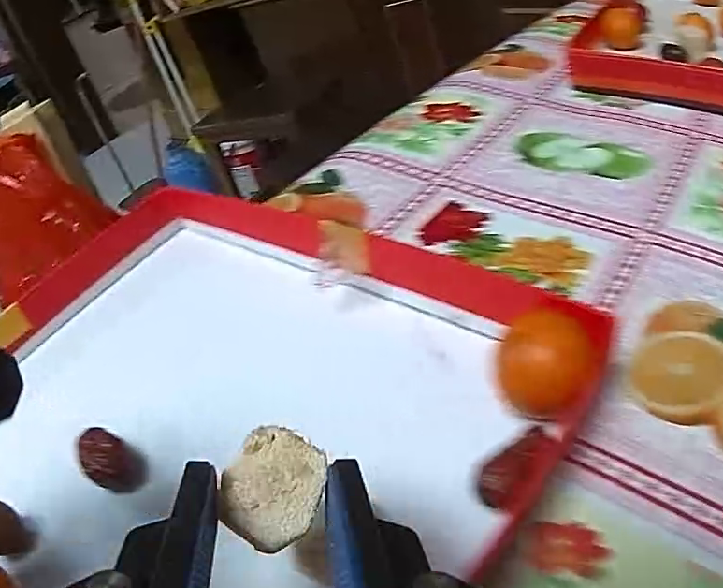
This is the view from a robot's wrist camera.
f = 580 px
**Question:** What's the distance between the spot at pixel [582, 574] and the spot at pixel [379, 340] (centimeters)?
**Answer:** Approximately 11.9 centimeters.

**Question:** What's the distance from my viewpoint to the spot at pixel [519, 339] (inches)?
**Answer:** Approximately 6.9 inches.

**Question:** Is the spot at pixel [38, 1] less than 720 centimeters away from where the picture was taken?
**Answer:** Yes.

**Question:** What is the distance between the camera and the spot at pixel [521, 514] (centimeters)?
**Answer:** Approximately 13.9 centimeters.

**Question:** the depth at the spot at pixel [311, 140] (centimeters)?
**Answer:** Approximately 130.3 centimeters.

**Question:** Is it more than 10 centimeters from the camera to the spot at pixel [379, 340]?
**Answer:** Yes.

